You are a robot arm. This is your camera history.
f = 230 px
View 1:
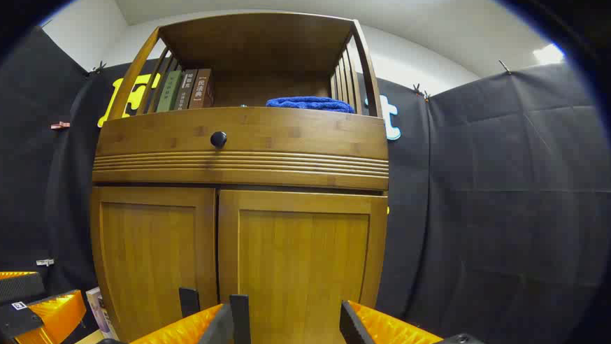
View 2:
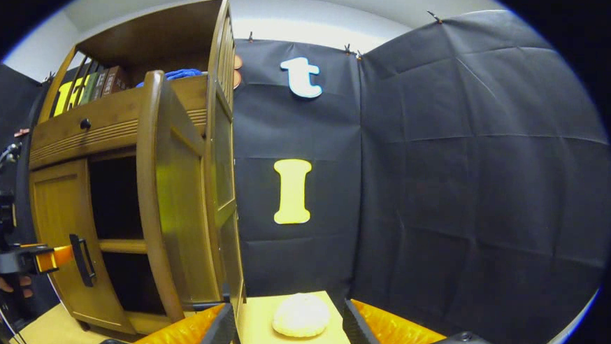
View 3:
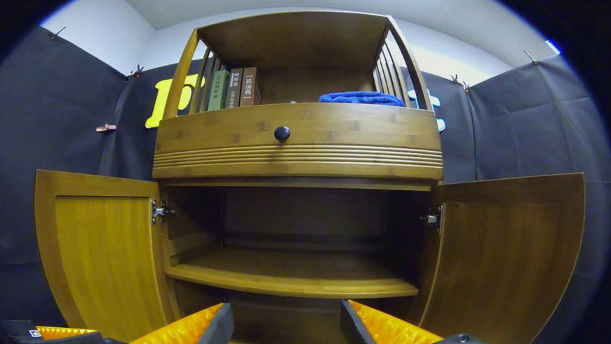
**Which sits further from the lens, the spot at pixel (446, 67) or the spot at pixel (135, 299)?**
the spot at pixel (446, 67)

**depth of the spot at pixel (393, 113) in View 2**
331mm

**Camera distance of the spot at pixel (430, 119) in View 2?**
269mm

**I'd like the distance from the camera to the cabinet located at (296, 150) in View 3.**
124mm

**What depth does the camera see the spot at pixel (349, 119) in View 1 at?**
366mm

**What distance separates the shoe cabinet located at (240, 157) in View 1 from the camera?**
331mm

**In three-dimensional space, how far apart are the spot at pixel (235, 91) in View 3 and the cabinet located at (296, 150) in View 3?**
147mm

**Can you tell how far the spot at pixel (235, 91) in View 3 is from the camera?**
221mm

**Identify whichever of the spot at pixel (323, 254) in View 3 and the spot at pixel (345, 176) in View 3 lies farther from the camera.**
the spot at pixel (323, 254) in View 3

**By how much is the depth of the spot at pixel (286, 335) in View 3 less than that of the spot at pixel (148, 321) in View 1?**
81mm

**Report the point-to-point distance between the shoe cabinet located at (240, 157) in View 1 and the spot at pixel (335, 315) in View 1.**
343mm

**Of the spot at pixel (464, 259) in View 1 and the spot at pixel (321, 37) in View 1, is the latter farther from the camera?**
no

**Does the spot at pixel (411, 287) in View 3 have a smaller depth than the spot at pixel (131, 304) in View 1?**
yes

